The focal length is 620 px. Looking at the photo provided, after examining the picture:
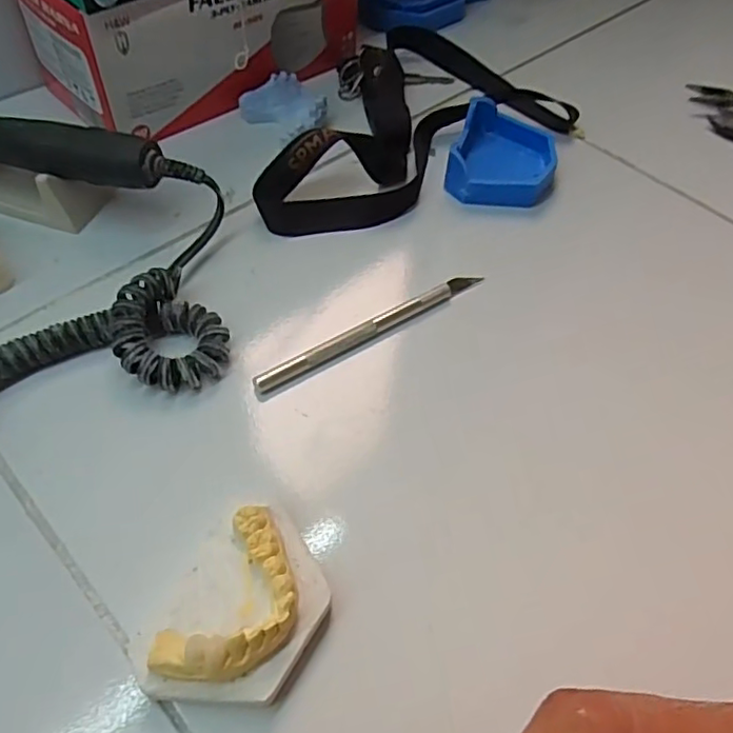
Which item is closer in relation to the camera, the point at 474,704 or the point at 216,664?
the point at 216,664

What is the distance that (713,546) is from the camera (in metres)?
0.424

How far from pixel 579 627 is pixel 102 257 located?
16.57 inches

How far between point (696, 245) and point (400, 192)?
198mm

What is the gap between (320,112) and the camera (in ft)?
1.325

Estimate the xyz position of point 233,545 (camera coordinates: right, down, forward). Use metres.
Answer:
(-0.051, 0.068, 0.238)

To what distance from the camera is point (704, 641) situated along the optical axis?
0.421m

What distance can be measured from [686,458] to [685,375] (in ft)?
0.192

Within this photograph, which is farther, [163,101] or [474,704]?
[474,704]

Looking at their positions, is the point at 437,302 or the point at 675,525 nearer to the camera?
the point at 437,302

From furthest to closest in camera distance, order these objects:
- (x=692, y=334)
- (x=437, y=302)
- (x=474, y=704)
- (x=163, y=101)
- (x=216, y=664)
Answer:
(x=474, y=704) → (x=692, y=334) → (x=163, y=101) → (x=437, y=302) → (x=216, y=664)

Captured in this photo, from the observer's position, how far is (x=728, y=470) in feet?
1.364

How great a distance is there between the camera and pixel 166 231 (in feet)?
1.177

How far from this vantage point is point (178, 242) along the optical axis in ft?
1.159

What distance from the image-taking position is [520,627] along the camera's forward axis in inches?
19.45

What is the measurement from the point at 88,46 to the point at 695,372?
0.424 m

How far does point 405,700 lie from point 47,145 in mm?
457

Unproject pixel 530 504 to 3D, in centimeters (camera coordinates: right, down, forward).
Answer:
(13.3, 11.3, 50.8)

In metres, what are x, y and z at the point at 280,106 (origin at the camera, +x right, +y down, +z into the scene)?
(-0.057, -0.174, 0.417)

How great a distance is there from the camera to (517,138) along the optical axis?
16.34 inches

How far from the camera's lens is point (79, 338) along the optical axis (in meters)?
0.295

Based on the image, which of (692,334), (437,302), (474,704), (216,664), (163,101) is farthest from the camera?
(474,704)
